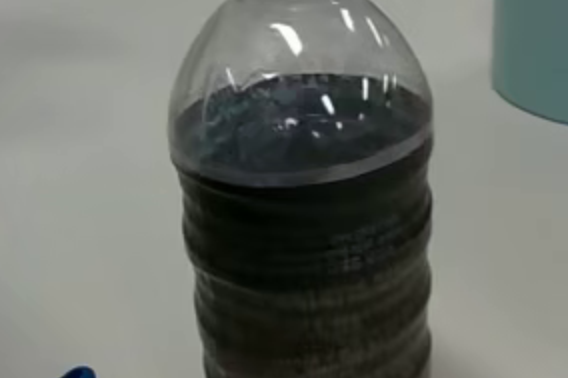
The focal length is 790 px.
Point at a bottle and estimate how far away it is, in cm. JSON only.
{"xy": [303, 205], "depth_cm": 18.0}
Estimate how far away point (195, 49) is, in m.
0.192
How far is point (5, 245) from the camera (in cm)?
37.2
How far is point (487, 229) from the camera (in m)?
0.378
